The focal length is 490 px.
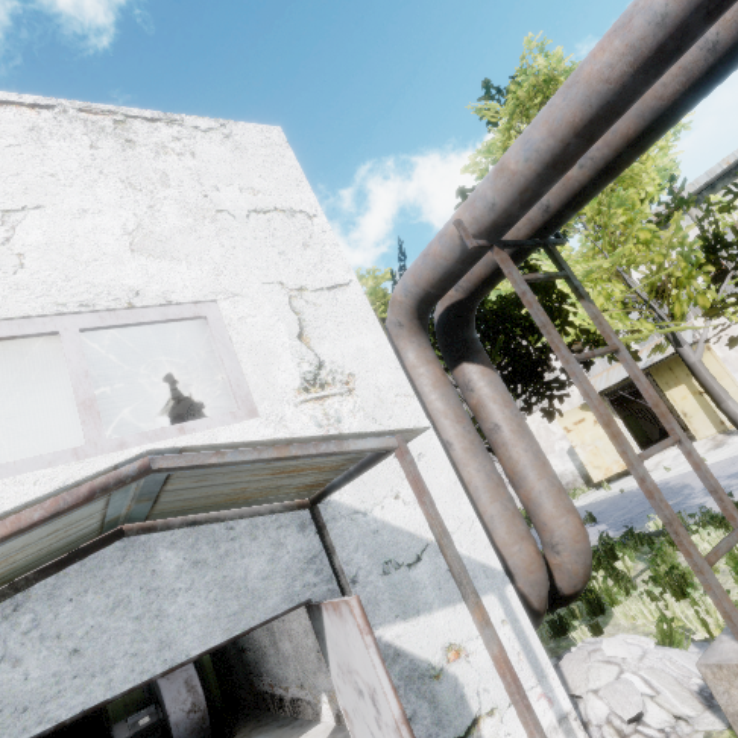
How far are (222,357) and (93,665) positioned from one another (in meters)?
2.57

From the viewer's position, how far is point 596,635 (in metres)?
7.34

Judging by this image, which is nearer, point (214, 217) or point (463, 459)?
point (214, 217)

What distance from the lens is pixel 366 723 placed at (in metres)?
3.14

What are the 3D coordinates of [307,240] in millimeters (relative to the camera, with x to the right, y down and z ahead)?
(-769, -1572, 5877)

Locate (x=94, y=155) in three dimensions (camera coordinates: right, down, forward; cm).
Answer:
(-292, -227, 494)

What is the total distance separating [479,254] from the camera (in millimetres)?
5618

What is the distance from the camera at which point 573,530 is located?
630 centimetres

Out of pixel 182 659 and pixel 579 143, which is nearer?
pixel 182 659

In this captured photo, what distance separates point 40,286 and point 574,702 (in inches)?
255

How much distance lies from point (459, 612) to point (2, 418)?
337 inches

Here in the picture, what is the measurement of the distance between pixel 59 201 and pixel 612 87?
5021 mm

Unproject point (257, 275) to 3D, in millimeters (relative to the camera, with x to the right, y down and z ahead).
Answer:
(-1233, -1025, 5219)

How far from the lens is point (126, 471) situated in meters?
2.20

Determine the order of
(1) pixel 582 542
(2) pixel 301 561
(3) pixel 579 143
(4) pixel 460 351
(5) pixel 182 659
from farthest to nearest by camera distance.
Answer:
(4) pixel 460 351 > (1) pixel 582 542 > (3) pixel 579 143 > (2) pixel 301 561 > (5) pixel 182 659

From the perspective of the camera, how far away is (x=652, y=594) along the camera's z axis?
23.7 feet

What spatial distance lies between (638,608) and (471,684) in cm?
420

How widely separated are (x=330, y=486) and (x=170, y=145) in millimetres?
4467

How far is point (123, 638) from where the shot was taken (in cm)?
313

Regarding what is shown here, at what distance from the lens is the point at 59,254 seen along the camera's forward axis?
4211 millimetres

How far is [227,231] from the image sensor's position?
5317mm

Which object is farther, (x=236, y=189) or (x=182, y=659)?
(x=236, y=189)

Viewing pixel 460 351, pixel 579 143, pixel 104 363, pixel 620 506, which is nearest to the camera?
pixel 579 143
